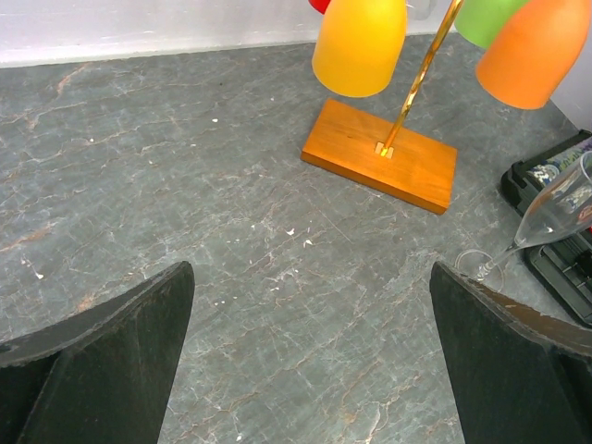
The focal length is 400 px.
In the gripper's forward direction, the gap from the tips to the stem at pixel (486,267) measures 206 millimetres.
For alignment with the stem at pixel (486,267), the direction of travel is right.
